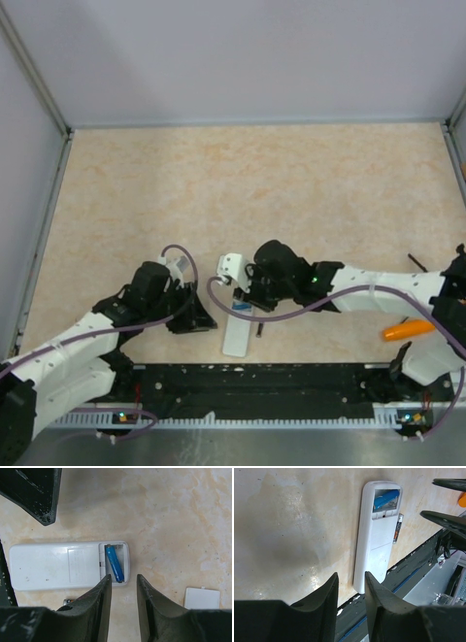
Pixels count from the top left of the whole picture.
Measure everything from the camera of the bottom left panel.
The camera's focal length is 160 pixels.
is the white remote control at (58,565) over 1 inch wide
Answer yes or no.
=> Yes.
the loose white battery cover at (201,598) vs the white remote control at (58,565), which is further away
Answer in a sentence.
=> The loose white battery cover is further away.
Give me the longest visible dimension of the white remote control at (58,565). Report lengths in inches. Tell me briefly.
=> 5.2 inches.
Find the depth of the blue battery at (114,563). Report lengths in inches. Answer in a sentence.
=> Its depth is about 7.2 inches.
